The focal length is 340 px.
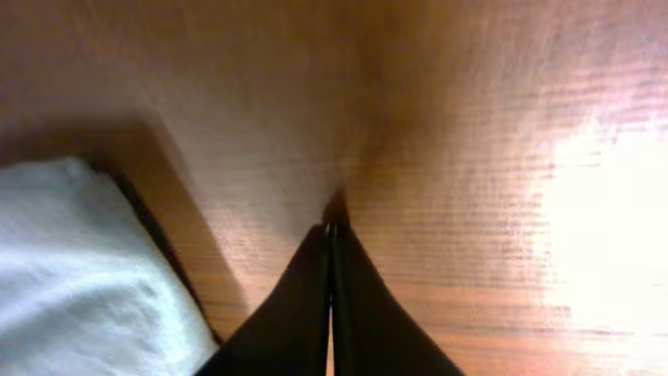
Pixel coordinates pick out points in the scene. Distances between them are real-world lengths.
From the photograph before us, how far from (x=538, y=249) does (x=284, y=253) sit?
2.82 inches

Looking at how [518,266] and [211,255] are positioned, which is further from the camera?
[211,255]

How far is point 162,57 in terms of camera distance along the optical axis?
8.4cm

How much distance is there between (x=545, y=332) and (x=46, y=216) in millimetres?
164

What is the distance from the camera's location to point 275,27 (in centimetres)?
7.4

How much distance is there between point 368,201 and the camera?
0.091 m

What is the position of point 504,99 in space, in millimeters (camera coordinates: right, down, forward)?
(36, -18, 71)

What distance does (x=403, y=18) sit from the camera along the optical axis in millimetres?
68

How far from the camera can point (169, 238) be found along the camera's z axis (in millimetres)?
115

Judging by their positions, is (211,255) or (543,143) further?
(211,255)

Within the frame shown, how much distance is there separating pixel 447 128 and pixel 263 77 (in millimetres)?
44

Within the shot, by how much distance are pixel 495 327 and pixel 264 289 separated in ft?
0.250

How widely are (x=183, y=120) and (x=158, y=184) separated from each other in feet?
0.083

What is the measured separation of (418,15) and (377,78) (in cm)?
1.5

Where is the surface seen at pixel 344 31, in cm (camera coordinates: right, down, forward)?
(0.3, -3.3, 7.1)

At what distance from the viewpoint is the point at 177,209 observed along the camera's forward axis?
108 millimetres

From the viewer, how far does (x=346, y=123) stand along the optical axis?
0.082 m

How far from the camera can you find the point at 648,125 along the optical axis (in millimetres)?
67

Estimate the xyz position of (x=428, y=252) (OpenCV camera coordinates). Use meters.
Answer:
(0.027, 0.018, 0.095)

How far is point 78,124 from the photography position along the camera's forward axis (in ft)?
0.328
